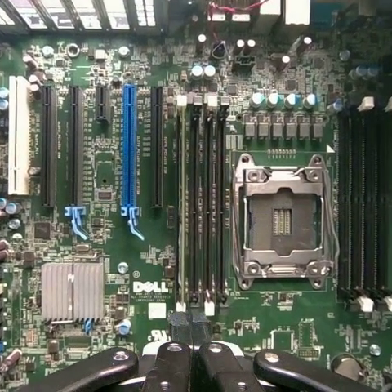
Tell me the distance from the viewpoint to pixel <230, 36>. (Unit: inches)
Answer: 9.9
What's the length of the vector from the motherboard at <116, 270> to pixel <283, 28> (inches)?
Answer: 8.4
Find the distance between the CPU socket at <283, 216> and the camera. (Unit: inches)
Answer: 9.9
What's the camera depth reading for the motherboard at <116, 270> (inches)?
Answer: 9.5
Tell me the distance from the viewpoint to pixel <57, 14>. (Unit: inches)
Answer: 8.6
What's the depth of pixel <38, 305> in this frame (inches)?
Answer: 9.3
